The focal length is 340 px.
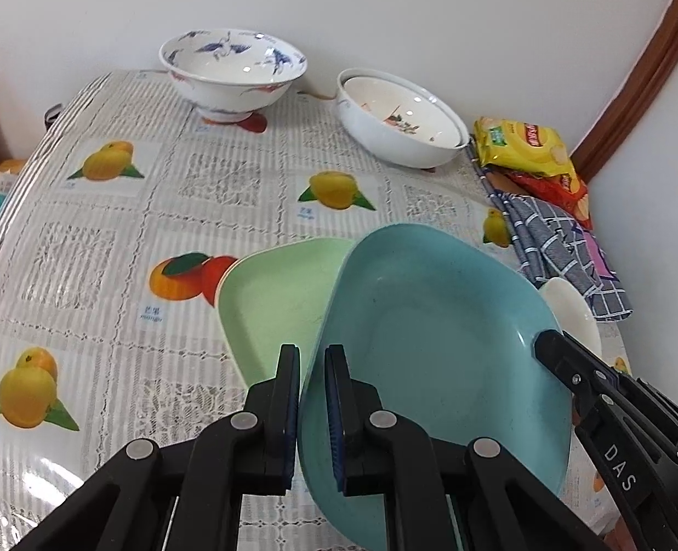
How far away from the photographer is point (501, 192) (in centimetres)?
47.6

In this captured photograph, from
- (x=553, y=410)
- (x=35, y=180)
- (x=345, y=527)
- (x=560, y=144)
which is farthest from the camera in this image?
(x=560, y=144)

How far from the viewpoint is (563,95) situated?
1.660 ft

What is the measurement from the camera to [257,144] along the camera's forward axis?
0.363 meters

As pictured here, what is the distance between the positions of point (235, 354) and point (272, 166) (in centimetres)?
22.0

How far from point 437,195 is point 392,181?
0.069m

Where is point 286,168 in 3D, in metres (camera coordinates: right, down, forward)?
(-0.057, -0.118, 0.355)

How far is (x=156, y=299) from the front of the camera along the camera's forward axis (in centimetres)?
23.2

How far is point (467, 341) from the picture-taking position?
0.163m

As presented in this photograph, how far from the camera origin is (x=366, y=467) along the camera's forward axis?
0.220 ft

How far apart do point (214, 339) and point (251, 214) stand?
126 millimetres

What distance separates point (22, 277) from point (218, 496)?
281 millimetres

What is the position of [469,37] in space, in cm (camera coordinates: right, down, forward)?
(22.4, -38.5, 42.1)

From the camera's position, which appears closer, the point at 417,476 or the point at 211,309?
the point at 417,476

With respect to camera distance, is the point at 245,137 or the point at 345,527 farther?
the point at 245,137

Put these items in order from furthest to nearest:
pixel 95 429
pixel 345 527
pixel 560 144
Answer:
1. pixel 560 144
2. pixel 95 429
3. pixel 345 527

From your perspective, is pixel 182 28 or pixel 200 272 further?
pixel 182 28

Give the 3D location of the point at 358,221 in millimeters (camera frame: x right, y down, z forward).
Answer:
(21, -56, 350)

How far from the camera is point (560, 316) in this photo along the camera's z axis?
1.134 feet

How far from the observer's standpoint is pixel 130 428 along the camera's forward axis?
0.178 m

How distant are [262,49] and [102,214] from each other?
313mm

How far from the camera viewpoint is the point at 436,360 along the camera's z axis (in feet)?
0.502

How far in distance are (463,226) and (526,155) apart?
0.209m
